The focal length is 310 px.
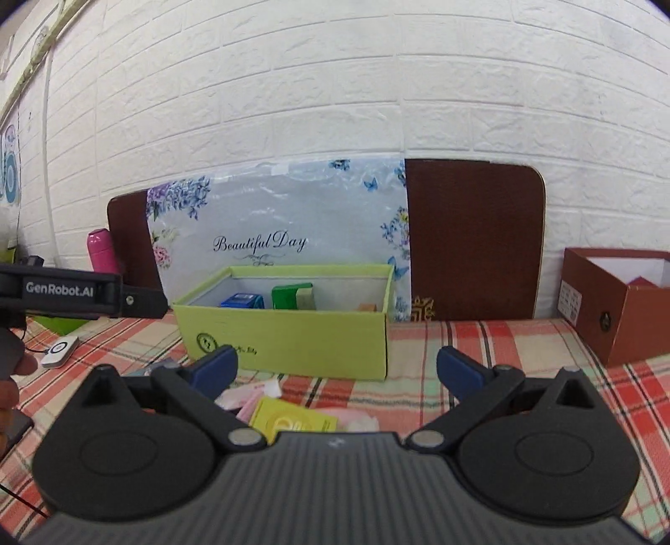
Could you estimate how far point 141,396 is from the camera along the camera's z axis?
0.074 metres

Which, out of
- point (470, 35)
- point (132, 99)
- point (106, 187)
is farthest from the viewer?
point (106, 187)

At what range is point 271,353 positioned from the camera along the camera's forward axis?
0.356 metres

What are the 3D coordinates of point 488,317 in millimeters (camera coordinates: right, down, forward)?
(241, 73, 447)

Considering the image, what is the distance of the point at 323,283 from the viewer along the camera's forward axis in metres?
0.478

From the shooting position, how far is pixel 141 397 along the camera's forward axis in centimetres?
7.4

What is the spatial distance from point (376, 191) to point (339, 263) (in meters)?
0.121

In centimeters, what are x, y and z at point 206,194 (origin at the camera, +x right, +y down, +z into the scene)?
(-21.9, -13.1, 48.9)

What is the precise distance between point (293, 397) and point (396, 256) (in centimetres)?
24.6

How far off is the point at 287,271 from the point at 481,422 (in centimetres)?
44.3

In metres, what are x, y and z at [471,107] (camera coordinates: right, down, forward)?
(0.200, -0.240, 0.381)

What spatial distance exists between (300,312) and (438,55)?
41.3 cm

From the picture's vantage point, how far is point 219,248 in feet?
1.685

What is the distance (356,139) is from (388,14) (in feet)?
0.733

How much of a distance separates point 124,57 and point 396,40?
0.596 m

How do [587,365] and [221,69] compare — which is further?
[221,69]

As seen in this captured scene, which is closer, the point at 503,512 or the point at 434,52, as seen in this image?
the point at 503,512

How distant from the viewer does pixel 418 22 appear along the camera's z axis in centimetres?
35.1

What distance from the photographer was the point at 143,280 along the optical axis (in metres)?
0.589

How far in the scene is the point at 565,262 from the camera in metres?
0.393

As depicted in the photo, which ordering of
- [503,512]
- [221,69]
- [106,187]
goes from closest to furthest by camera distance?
[503,512] → [221,69] → [106,187]

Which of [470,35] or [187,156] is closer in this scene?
[470,35]

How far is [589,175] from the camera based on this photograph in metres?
0.360
